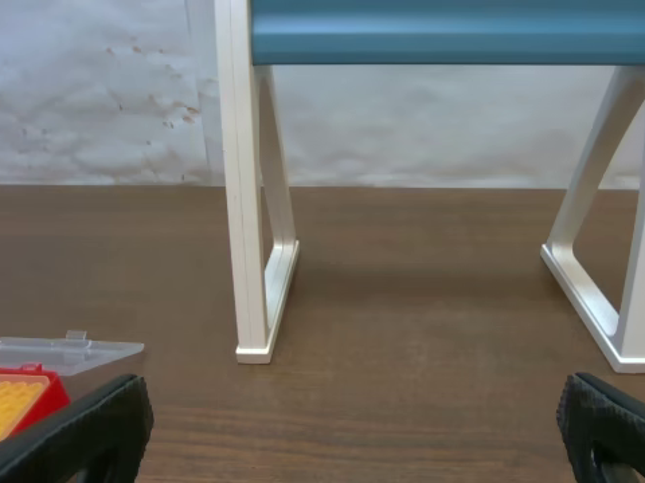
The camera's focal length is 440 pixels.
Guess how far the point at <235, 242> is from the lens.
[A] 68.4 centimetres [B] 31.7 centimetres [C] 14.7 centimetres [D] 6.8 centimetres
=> [B] 31.7 centimetres
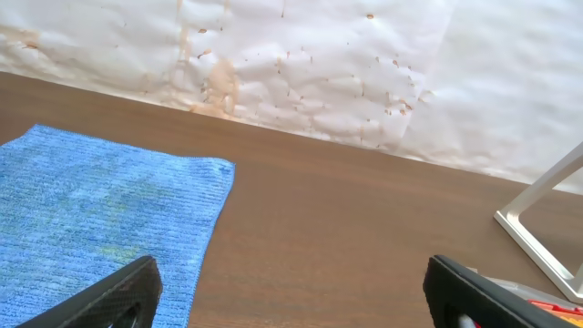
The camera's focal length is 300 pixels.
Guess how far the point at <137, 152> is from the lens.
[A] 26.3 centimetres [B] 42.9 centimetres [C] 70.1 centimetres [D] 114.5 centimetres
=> [B] 42.9 centimetres
